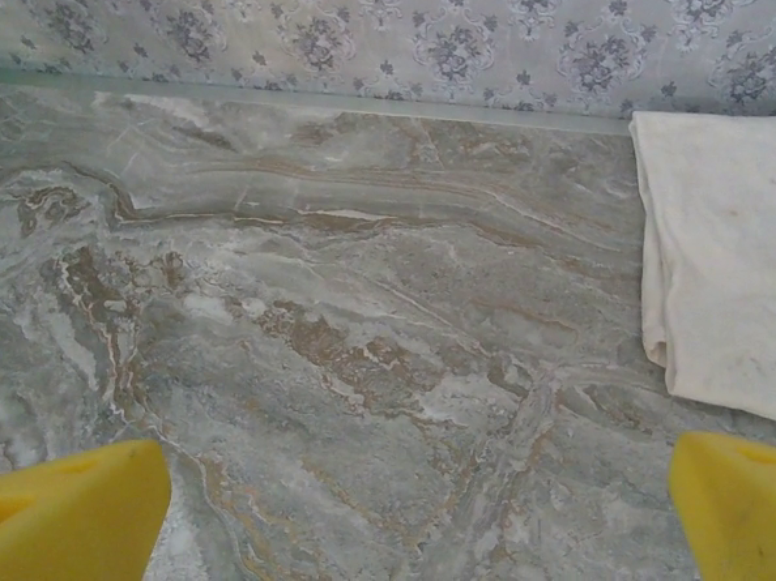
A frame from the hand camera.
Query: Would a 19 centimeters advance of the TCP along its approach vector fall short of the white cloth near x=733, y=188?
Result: Yes
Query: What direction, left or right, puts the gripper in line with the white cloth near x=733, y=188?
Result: Right
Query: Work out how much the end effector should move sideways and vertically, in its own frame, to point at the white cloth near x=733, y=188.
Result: Right 21.6 centimeters, down 2.6 centimeters
